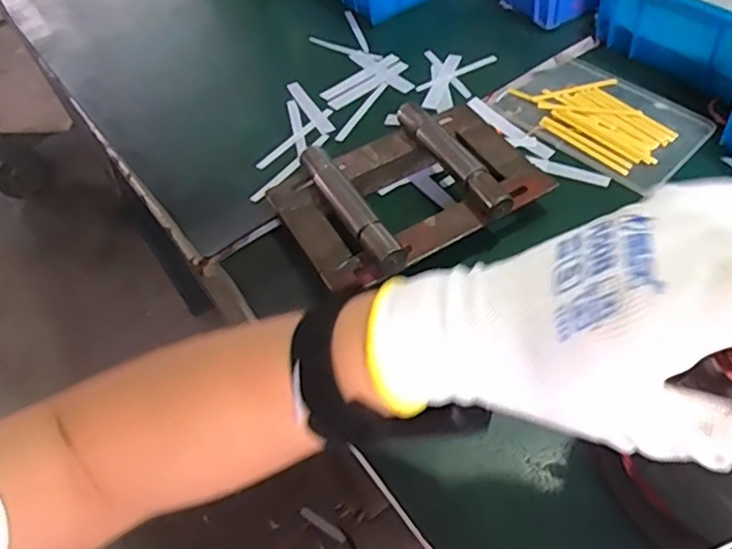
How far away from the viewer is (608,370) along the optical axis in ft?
0.617

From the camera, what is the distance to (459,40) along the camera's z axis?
2.068 ft

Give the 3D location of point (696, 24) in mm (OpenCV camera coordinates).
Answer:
(302, -229, 494)

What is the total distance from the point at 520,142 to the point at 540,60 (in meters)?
0.128

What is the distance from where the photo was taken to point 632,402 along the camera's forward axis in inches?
7.49

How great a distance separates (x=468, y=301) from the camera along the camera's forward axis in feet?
0.733

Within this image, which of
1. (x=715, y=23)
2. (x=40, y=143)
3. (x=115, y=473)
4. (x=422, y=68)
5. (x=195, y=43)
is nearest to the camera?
(x=115, y=473)

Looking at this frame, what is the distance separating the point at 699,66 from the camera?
20.33 inches

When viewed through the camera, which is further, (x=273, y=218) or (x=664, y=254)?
(x=273, y=218)

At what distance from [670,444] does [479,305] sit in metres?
0.079

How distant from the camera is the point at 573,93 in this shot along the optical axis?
1.796ft

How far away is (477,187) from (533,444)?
18.6cm

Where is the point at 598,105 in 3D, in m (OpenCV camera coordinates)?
(0.221, -0.160, 0.529)

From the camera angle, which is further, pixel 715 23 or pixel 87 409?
pixel 715 23

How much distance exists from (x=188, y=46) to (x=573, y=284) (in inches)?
26.66

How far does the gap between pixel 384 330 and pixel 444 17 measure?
1.811 feet

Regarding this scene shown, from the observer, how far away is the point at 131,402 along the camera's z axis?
29.9cm

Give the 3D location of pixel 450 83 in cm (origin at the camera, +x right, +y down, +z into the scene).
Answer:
(8.6, -19.3, 57.7)

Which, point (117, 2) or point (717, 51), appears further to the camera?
point (117, 2)

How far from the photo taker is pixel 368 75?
23.84 inches

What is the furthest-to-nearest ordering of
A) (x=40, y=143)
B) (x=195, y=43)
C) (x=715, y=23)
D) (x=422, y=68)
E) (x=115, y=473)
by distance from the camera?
1. (x=40, y=143)
2. (x=195, y=43)
3. (x=422, y=68)
4. (x=715, y=23)
5. (x=115, y=473)

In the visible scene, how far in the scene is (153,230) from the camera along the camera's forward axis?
5.490ft

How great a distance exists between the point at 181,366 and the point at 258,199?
9.57 inches
